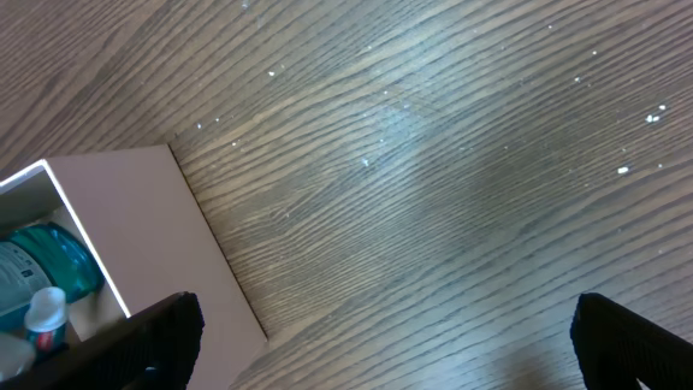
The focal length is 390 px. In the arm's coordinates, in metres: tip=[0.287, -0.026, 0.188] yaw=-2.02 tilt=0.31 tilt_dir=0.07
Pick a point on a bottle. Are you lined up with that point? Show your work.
Bottle: pixel (46, 259)
Going straight down, the gripper lands at: (425, 177)
Offset right in the image ≈ -0.307 m
Offset up in the image ≈ -0.072 m
Image right, in the arm's axes = (cos(yaw), sin(yaw)) = (cos(-2.02), sin(-2.02)) = (-0.434, -0.901)
Image up, in the arm's axes = (-sin(yaw), cos(yaw)) = (0.901, -0.434)
Move = offset right * image right + offset up * image up = -0.307 * (-0.434, -0.901) + (-0.072) * (0.901, -0.434) = (0.068, 0.308) m
New position = tip + move = (0.287, -0.026) + (0.068, 0.308) = (0.355, 0.282) m
Distance to move = sqrt(0.068^2 + 0.308^2) = 0.315 m
Lined up (within 0.02 m)? 0.315 >= 0.02, so no
